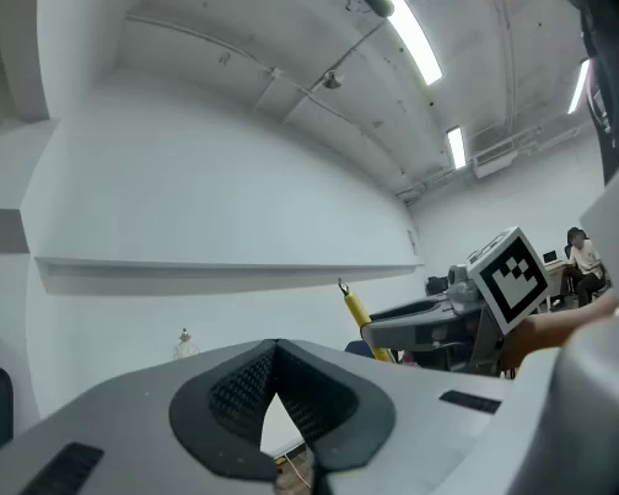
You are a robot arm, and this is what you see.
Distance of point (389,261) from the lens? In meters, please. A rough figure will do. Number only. 2.43
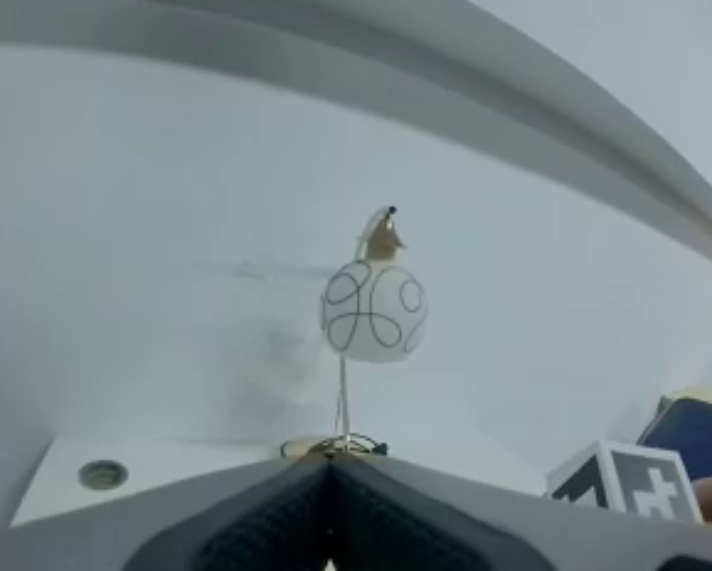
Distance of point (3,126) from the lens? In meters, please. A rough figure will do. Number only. 0.34
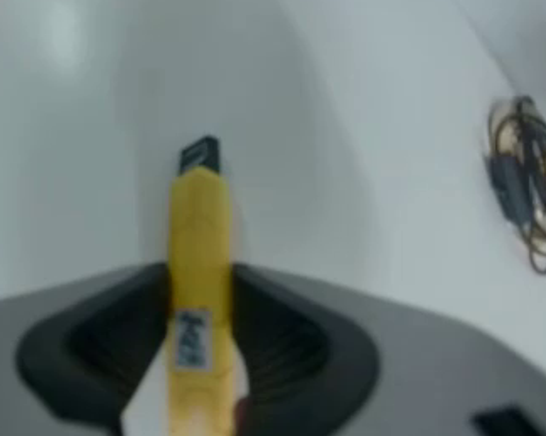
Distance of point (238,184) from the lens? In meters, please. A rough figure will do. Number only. 0.13
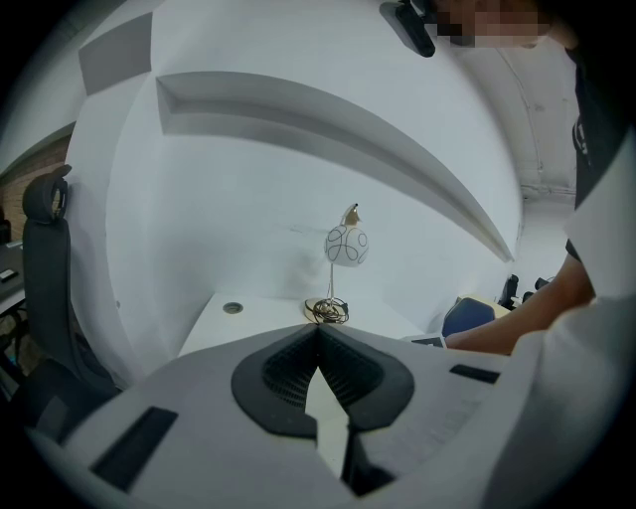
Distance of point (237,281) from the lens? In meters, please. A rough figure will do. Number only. 0.52
